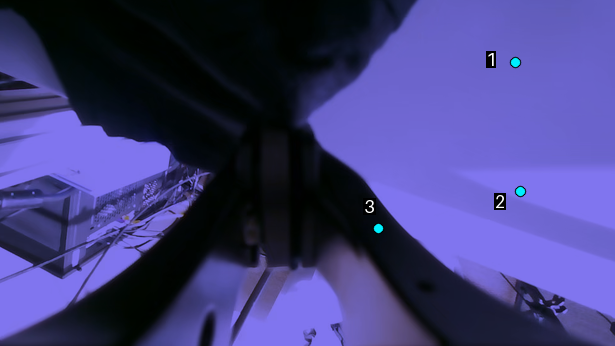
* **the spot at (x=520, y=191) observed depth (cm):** 20.5
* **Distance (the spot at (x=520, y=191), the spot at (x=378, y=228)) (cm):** 16.8
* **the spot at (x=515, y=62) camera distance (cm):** 18.1
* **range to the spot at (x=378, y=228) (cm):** 7.4
